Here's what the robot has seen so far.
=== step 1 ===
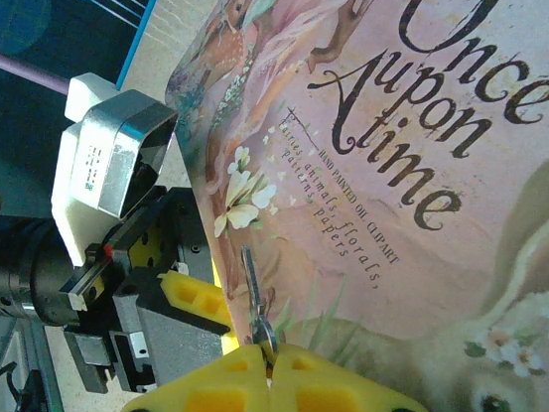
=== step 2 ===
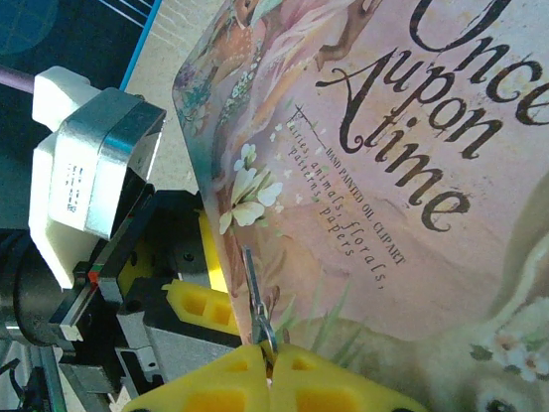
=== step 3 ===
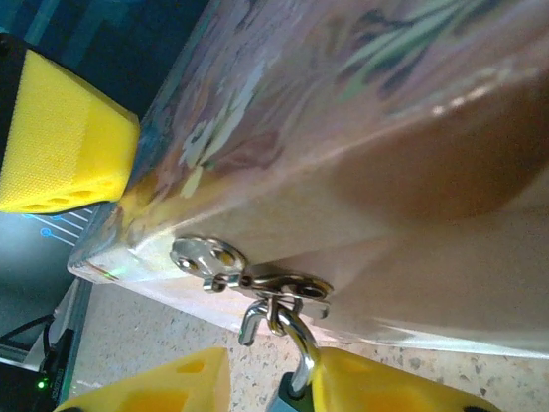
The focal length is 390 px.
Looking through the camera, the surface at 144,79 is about 62.2 centimetres away.
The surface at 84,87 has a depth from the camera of 12.3 centimetres.
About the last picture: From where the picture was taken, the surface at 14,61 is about 13.5 centimetres away.
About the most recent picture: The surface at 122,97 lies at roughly 62.3 centimetres from the camera.
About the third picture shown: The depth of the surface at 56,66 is 13.3 centimetres.
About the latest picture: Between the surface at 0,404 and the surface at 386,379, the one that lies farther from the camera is the surface at 0,404.
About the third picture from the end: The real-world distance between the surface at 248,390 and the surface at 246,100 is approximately 11.9 centimetres.
